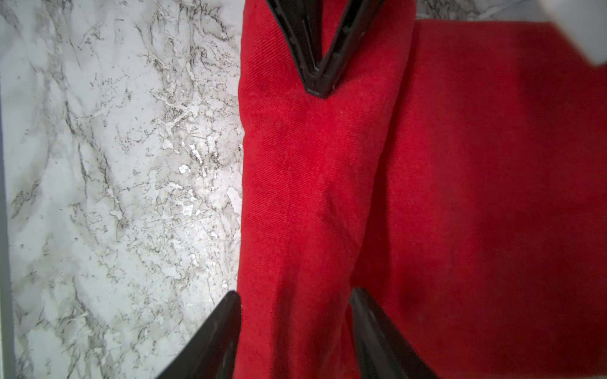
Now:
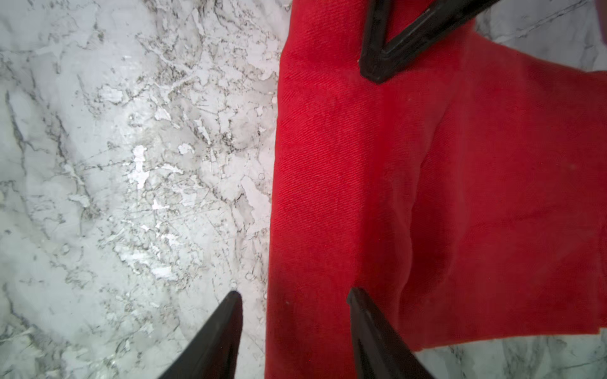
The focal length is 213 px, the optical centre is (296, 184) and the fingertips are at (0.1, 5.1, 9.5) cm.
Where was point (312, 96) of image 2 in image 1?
[262, 121]
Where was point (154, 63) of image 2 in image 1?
[162, 108]
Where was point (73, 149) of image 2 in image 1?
[113, 178]
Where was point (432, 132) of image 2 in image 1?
[382, 135]
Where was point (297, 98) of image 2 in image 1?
[250, 124]
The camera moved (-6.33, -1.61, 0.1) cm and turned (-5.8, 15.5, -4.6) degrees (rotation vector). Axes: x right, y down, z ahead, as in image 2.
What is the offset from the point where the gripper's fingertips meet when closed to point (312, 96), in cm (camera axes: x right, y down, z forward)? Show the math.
In image 1: (262, 121)
Lens distortion: small
Corrected for the turn = (262, 121) rotated by (5.8, -15.5, 4.6) degrees = (203, 85)
Shift in x = 203 - 312 = -109 px
Pixels from centre = 203 - 296 = -93 px
Depth = (focal length * move right - pixels from centre * move ahead) / shift = (213 * (-6.33) - (-93) * 0.1) / (-109) = (-1348.29 - (-9.3)) / (-109) = -1338.99 / (-109) = 12.3 cm
Right of the camera ≈ 1.0 cm
Down from the camera ≈ -4.8 cm
From the fingertips = (right, down, depth) - fingertips = (1.0, -4.8, 12.3) - (0.1, 5.1, 9.5) = (0.9, -9.9, 2.8) cm
Between the fingers? no
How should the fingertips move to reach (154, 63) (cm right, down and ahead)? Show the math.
In image 1: (162, 108)
Lens distortion: small
Corrected for the turn = (162, 108) rotated by (5.8, -15.5, 4.6) degrees = (61, 42)
Shift in x = 61 - 154 = -93 px
Pixels from centre = 61 - 296 = -235 px
Depth = (focal length * move right - pixels from centre * move ahead) / shift = (213 * (-6.33) - (-235) * 0.1) / (-93) = (-1348.29 - (-23.5)) / (-93) = -1324.79 / (-93) = 14.2 cm
Right of the camera ≈ -9.4 cm
Down from the camera ≈ -7.5 cm
From the fingertips = (right, down, depth) - fingertips = (-9.4, -7.5, 14.2) - (0.1, 5.1, 9.5) = (-9.5, -12.6, 4.7) cm
Between the fingers? no
